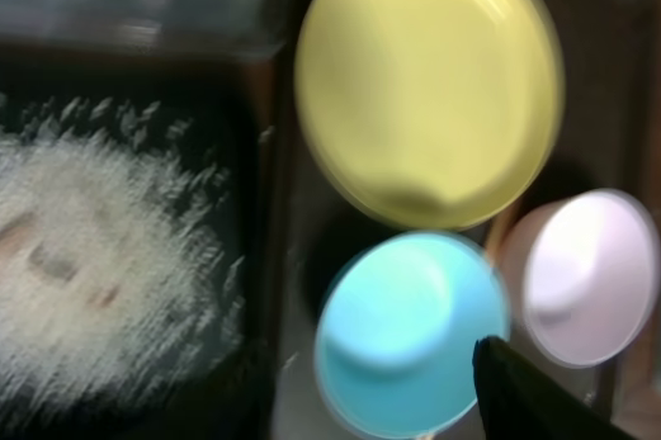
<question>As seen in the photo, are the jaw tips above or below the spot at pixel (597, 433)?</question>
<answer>In the photo, the jaw tips are above the spot at pixel (597, 433).</answer>
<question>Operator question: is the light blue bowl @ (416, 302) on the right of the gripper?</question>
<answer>yes</answer>
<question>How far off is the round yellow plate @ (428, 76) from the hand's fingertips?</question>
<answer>Around 22.5 cm to the round yellow plate @ (428, 76).</answer>
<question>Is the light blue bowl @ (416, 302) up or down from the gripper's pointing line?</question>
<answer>For pointing at the light blue bowl @ (416, 302), the required vertical shift in the gripper's frame is down.</answer>
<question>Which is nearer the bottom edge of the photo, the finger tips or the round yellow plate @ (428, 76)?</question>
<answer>The finger tips are nearer the bottom of the photo than the round yellow plate @ (428, 76).</answer>
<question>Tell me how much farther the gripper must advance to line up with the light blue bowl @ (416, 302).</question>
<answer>About 15.9 cm along the axis.</answer>
